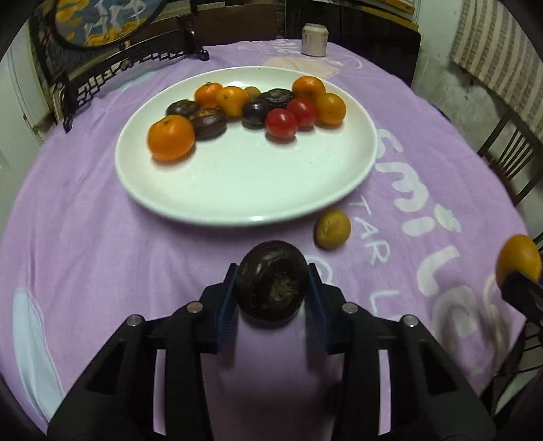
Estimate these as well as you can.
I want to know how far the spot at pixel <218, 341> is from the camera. Around 6.6 centimeters
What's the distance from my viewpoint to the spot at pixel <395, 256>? Around 13.7 centimeters
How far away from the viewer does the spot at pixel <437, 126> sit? Around 24.4 centimeters
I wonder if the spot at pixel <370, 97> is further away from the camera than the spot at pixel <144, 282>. Yes
